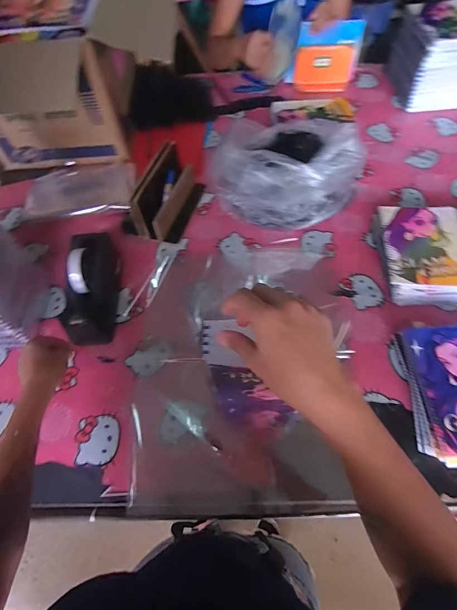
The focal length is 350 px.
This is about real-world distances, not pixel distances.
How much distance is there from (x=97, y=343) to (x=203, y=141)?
0.661 metres

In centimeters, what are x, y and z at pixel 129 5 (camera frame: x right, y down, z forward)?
(-29.5, -89.3, 103.6)

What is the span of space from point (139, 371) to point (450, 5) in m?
1.238

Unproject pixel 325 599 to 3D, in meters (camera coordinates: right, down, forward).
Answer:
(0.327, 0.990, 1.168)

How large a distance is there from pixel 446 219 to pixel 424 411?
411 millimetres

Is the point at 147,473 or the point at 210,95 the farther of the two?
the point at 210,95

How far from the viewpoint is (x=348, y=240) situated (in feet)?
2.521

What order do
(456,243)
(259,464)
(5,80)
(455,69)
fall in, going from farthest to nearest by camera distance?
(455,69), (5,80), (456,243), (259,464)

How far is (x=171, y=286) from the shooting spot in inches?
28.12

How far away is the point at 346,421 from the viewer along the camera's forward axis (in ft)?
0.911

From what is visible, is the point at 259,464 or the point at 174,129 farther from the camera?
the point at 174,129

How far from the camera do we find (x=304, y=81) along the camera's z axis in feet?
3.539

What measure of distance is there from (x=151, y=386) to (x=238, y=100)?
0.906 metres

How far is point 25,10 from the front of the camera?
0.931 meters

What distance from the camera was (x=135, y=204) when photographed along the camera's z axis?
2.306ft

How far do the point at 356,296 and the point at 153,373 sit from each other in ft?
1.372

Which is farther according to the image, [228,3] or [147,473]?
[228,3]

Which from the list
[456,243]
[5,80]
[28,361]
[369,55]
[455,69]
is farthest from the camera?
[369,55]

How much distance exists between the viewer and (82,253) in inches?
24.82

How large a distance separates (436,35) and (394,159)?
31.4 cm

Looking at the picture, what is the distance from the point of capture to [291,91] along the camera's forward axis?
43.46 inches

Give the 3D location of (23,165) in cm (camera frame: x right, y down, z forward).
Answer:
(-56.1, -38.1, 94.9)

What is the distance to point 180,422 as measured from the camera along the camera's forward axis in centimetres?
58.4
